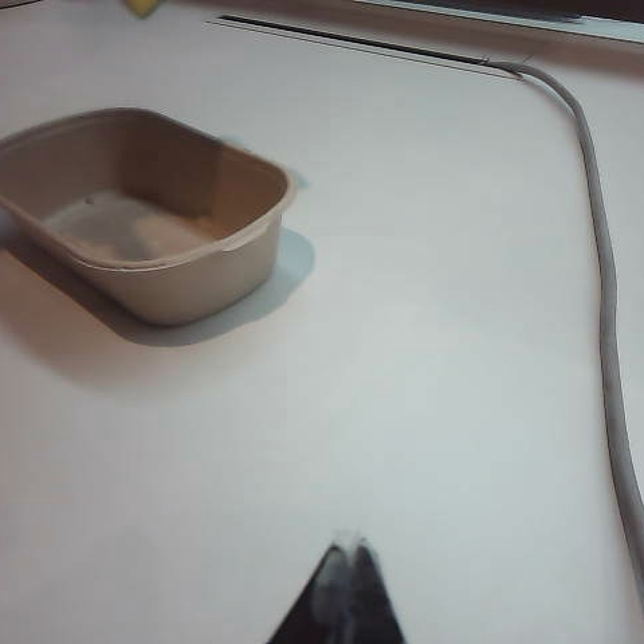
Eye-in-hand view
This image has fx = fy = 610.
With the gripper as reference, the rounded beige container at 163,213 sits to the left.
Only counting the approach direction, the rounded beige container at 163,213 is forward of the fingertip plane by 29.2 centimeters.
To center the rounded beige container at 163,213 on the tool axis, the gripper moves 14.5 centimeters to the left and 6.0 centimeters down.
